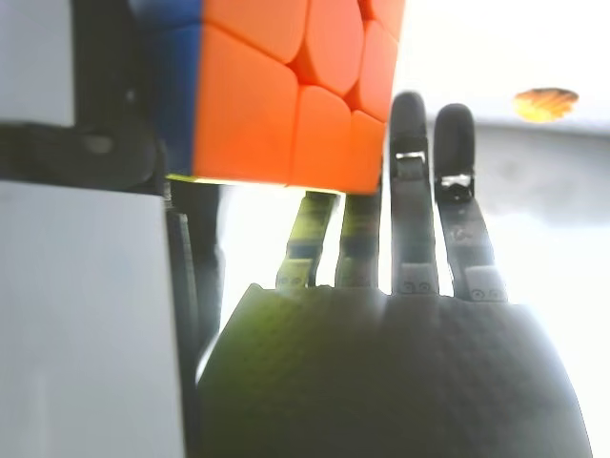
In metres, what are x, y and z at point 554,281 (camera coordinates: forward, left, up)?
(0.365, -0.288, -0.063)

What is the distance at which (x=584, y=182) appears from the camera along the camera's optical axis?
337mm

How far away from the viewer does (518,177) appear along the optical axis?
37.1cm

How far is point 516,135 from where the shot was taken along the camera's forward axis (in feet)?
1.198

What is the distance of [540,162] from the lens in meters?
0.357

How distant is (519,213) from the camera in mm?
376

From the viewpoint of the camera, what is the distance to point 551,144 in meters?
0.348

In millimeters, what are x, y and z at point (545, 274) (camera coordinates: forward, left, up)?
(369, -279, -54)

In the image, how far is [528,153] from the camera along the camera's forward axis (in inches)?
14.26

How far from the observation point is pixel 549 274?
1.204 ft

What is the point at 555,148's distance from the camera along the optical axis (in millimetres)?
347
